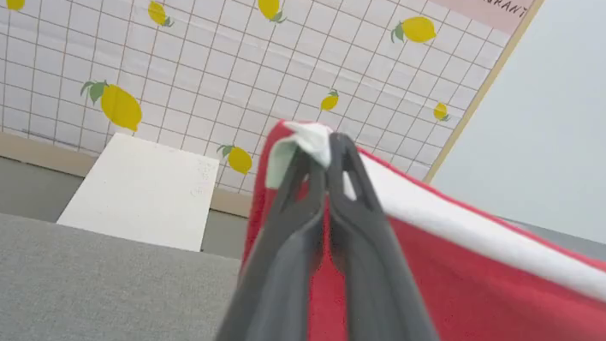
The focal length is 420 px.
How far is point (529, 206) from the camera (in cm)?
128.2
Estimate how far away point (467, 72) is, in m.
0.837
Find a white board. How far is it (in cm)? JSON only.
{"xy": [143, 194], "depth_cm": 73.0}
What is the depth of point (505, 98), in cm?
108.5
